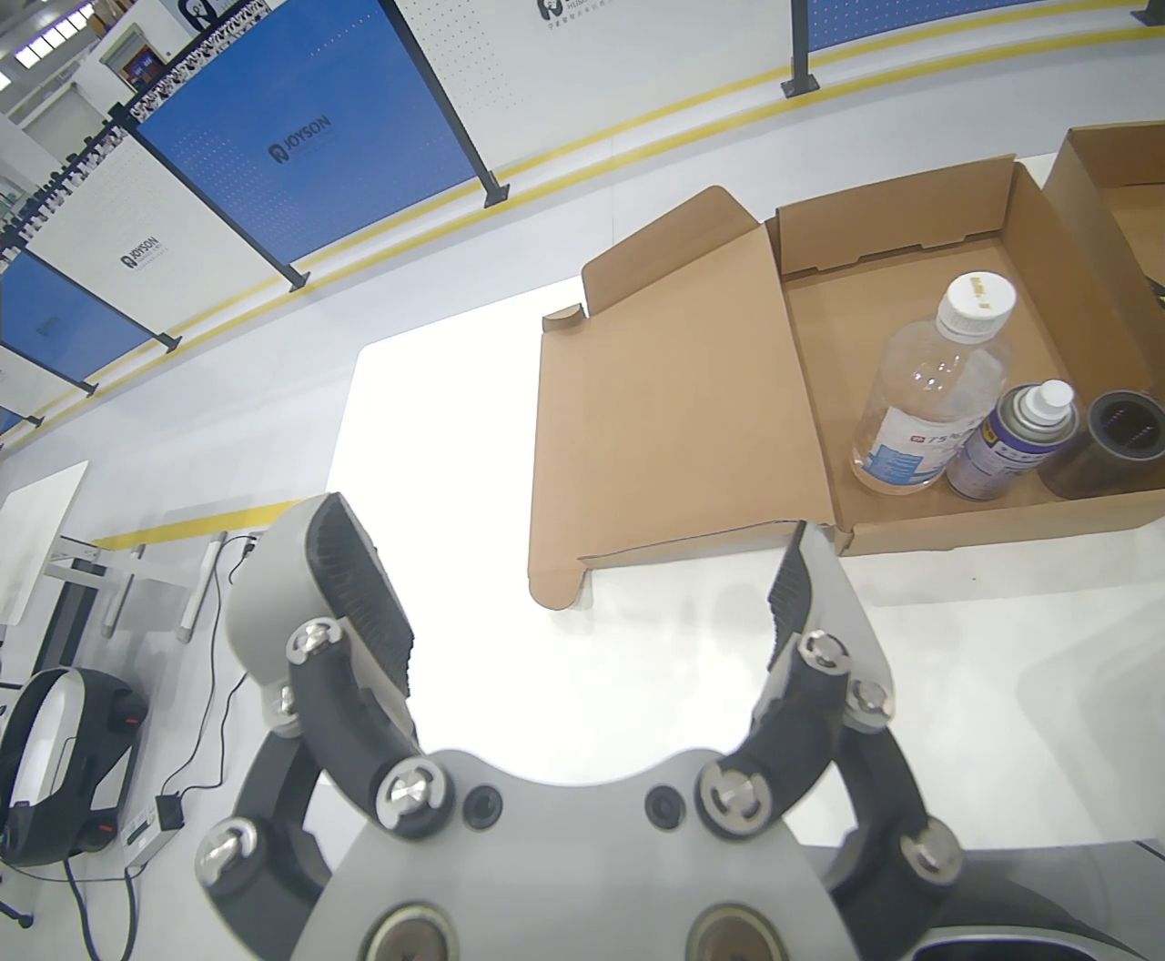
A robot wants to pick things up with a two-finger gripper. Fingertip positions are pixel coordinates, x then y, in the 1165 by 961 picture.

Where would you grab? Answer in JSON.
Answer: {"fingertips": [[882, 323], [1039, 366]]}

